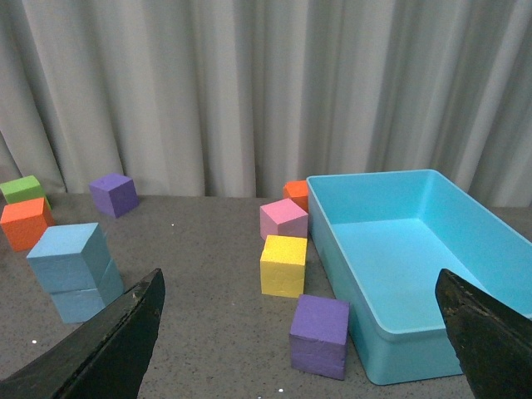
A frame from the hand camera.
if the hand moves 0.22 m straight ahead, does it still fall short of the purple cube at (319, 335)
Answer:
No.
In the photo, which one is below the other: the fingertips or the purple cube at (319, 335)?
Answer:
The purple cube at (319, 335).
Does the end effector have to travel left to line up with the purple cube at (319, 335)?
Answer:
No.
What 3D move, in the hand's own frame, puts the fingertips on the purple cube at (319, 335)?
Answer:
Right: 0.046 m, down: 0.218 m, forward: 0.150 m.
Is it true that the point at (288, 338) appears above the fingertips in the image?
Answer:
No.
